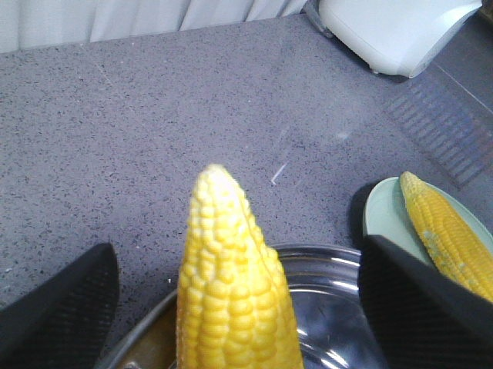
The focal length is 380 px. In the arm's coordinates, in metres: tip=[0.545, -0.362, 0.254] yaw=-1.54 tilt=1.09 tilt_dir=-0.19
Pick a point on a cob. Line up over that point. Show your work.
Cob: pixel (236, 319)
Spot straight below the gripper: (239, 261)
Error right in the image ≈ 0.002 m
Error up in the image ≈ -0.015 m
Image right, in the arm's axes = (cos(yaw), sin(yaw)) = (cos(-1.54), sin(-1.54)) = (0.031, -1.000)
Image up, in the arm's axes = (-sin(yaw), cos(yaw)) = (1.000, 0.031)
Move = error right * image right + error up * image up = 0.002 * (0.031, -1.000) + (-0.015) * (1.000, 0.031) = (-0.015, -0.002) m
Target = tip + move = (0.545, -0.362) + (-0.015, -0.002) = (0.530, -0.364) m
Distance to move = sqrt((-0.015)^2 + (-0.002)^2) = 0.015 m
Lined up already (within 0.02 m)? 0.015 < 0.02, so yes
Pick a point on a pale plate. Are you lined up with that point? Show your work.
Pale plate: pixel (386, 218)
Spot straight below the gripper: (239, 261)
Error right in the image ≈ 0.253 m
Error up in the image ≈ 0.166 m
Image right, in the arm's axes = (cos(yaw), sin(yaw)) = (cos(-1.54), sin(-1.54)) = (0.031, -1.000)
Image up, in the arm's axes = (-sin(yaw), cos(yaw)) = (1.000, 0.031)
Move = error right * image right + error up * image up = 0.253 * (0.031, -1.000) + 0.166 * (1.000, 0.031) = (0.174, -0.248) m
Target = tip + move = (0.545, -0.362) + (0.174, -0.248) = (0.719, -0.610) m
Distance to move = sqrt(0.174^2 + (-0.248)^2) = 0.303 m
Lined up (within 0.02 m)? 0.303 >= 0.02, so no
